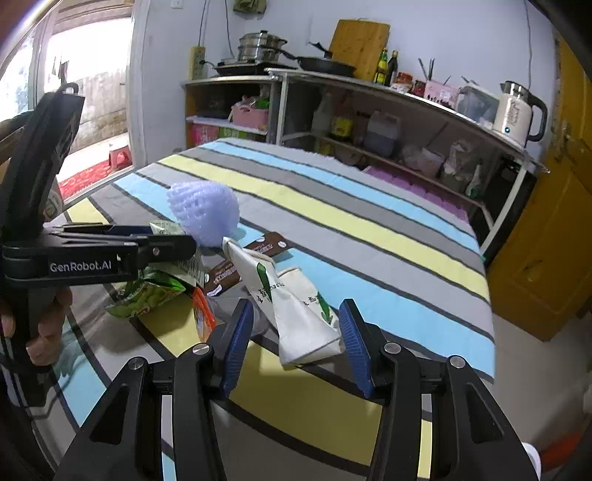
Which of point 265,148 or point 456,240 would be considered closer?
point 456,240

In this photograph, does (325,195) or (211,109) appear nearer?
(325,195)

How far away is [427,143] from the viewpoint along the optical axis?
961 mm

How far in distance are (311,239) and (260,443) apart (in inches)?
7.64

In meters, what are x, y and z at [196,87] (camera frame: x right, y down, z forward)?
(-0.607, -0.998, 1.050)

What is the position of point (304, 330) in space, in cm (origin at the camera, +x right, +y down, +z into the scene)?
(0.5, 4.1, 11.0)

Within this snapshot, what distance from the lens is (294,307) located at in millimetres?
114

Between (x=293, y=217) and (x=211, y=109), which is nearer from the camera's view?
(x=293, y=217)

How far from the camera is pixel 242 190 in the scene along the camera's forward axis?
11.93 inches

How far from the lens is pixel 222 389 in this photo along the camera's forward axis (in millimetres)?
63

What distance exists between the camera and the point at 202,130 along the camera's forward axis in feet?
3.966

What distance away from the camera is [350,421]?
110 mm

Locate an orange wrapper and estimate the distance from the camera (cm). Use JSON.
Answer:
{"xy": [204, 318], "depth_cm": 12.6}

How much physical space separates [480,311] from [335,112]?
1.130 m

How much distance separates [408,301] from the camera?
0.188m

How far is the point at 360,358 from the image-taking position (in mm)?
78

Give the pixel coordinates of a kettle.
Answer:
(517,111)

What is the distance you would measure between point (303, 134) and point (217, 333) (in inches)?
47.10

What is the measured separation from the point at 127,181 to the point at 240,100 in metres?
1.060

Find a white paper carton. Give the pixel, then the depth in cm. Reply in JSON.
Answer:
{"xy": [296, 315], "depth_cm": 11.3}
